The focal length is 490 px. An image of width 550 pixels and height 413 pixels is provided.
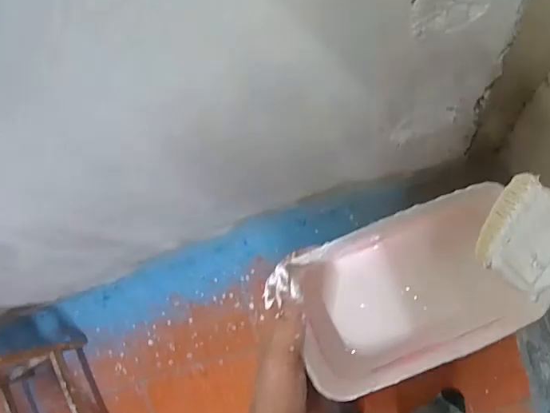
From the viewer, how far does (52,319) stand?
5.322ft

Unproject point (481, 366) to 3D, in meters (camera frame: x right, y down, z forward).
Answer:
(0.535, 0.418, 1.154)

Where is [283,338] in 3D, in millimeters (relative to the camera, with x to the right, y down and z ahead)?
(4, 86, 319)

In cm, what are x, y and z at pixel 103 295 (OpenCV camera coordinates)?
(-55.9, 24.9, 148.7)

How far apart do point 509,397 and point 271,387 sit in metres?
1.080

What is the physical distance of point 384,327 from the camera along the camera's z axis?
0.389m

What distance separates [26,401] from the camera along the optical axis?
1.499 m

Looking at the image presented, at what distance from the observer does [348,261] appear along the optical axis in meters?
0.407

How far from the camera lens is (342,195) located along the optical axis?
49.75 inches

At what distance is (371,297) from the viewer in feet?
1.308

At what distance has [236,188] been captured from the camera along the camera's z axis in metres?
1.056

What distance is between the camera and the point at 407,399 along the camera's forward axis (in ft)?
3.944

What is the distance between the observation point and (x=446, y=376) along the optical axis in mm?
1178

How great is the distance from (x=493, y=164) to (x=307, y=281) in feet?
3.118
